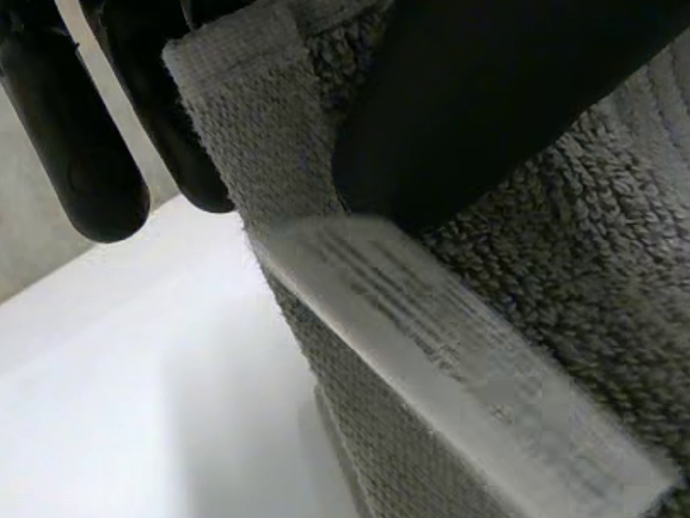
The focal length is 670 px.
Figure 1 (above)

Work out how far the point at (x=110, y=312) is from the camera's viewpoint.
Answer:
38.5 centimetres
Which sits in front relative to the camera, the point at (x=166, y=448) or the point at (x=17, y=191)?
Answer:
the point at (x=166, y=448)
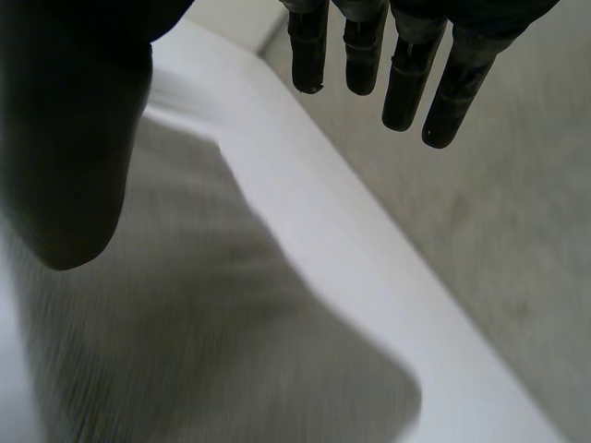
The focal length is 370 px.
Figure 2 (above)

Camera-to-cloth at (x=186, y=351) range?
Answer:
24.2 centimetres
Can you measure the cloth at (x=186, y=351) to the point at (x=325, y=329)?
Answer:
14.7 centimetres
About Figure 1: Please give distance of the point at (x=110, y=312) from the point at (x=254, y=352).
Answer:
15.3 centimetres
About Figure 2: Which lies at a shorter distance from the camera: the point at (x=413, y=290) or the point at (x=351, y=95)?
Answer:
the point at (x=413, y=290)
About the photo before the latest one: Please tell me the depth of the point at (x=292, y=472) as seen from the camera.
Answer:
20.2 centimetres
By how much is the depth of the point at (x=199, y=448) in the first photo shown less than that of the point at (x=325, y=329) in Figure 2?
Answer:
11.1 centimetres
